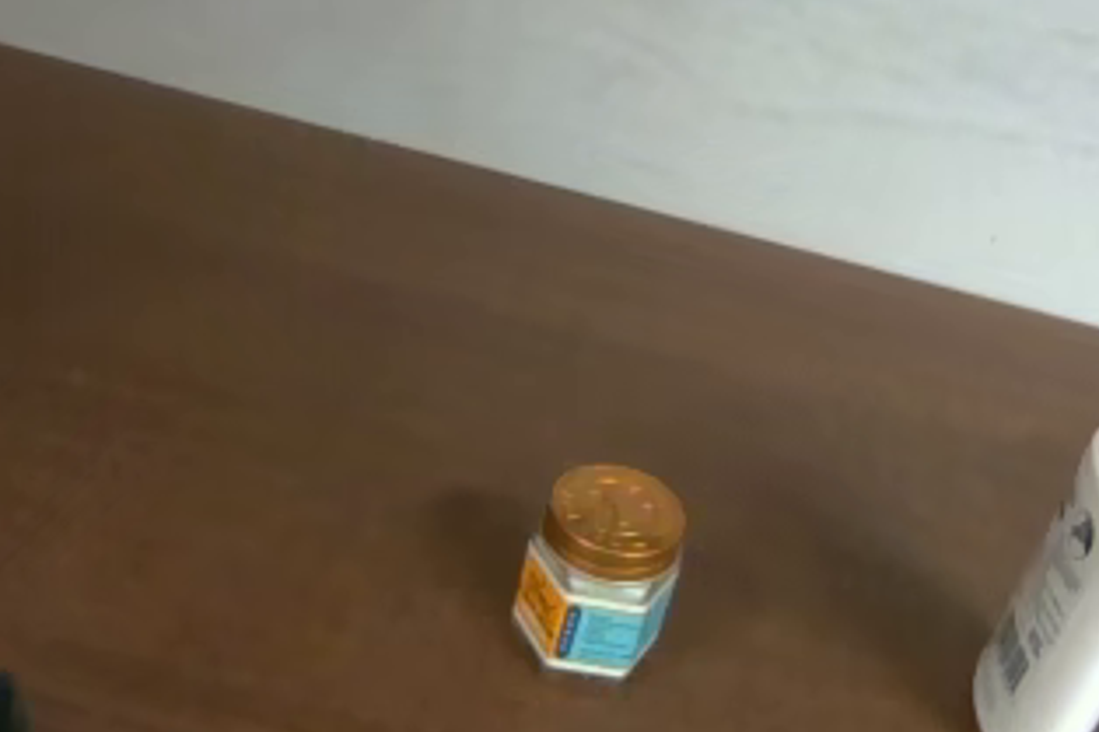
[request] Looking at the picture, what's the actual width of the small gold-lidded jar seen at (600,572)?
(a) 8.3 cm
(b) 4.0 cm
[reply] (b) 4.0 cm
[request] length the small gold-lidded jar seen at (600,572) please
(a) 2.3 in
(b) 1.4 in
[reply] (a) 2.3 in
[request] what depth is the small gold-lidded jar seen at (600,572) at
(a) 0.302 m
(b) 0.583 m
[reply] (a) 0.302 m
